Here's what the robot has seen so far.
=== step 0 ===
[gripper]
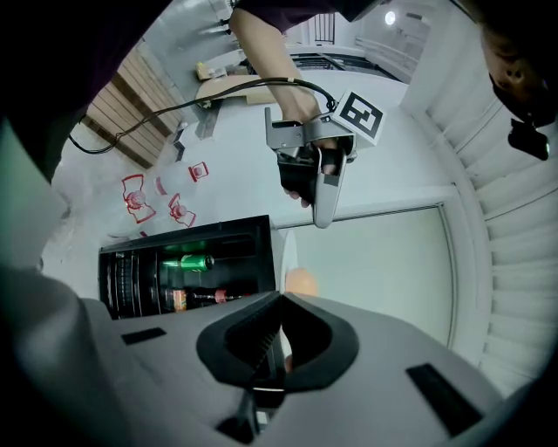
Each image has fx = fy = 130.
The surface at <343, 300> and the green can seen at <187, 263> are 92 centimetres apart.
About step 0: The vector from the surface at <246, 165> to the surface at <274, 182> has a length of 29 centimetres.
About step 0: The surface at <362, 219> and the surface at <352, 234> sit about 14 centimetres from each other.
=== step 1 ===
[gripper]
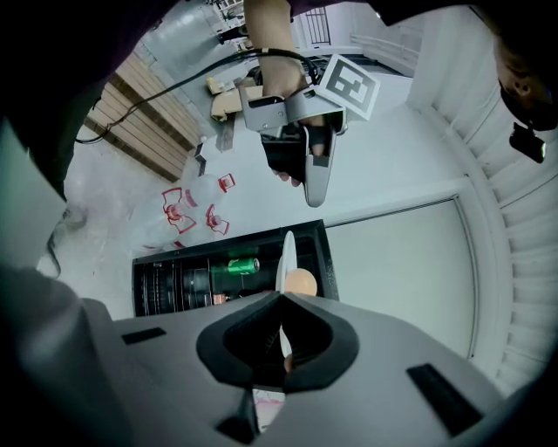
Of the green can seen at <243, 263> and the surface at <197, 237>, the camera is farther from the surface at <197, 237>.
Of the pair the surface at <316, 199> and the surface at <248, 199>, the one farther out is the surface at <248, 199>.
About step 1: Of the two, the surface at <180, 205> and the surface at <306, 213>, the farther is the surface at <306, 213>.
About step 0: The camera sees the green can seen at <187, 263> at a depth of 41 centimetres.
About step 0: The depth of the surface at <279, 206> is 79 centimetres.
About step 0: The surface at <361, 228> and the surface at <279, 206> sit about 60 centimetres from each other.
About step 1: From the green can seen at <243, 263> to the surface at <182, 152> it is 125 centimetres.
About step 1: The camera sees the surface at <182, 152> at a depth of 98 centimetres.
